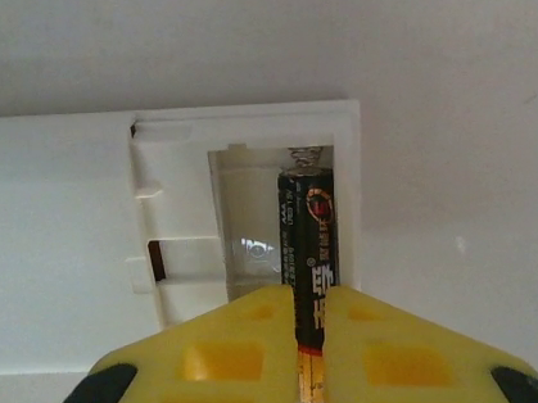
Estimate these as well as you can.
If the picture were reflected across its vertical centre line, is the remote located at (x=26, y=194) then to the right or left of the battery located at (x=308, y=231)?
right
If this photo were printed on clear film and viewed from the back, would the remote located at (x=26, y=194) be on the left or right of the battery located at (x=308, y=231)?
right
